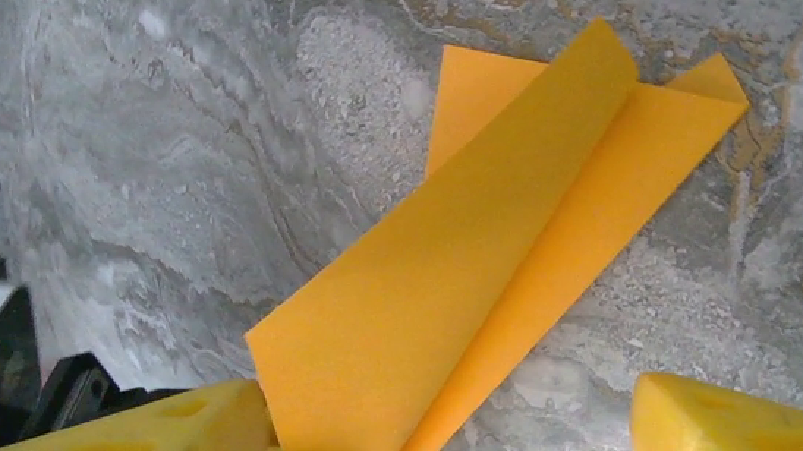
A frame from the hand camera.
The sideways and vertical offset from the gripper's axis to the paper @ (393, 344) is 0.013 m left and 0.023 m down.
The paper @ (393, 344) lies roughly 0.050 m from the fingertips.
